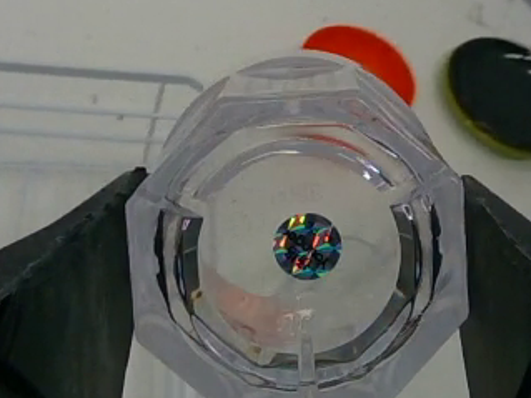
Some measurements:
Say the plate at (513, 92) is blown leftward. Does it drift toward the edge or the middle of the image? Answer: The middle.
One statement says the plate at (513, 92) is right of the image centre; another says it is left. Which should be accepted, the first or the second? Answer: The first.
